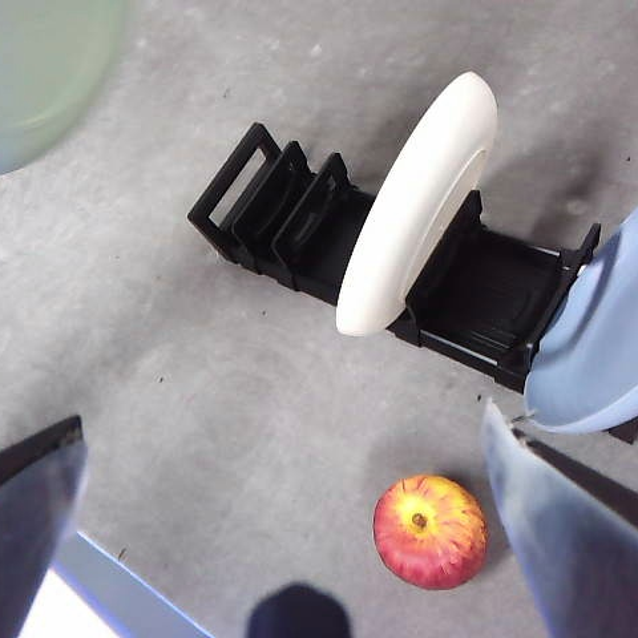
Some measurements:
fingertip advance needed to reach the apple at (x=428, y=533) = 18.8 centimeters
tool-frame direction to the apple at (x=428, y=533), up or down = down
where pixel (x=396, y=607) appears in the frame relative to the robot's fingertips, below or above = below
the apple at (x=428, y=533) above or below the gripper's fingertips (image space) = below
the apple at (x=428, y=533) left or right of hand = right
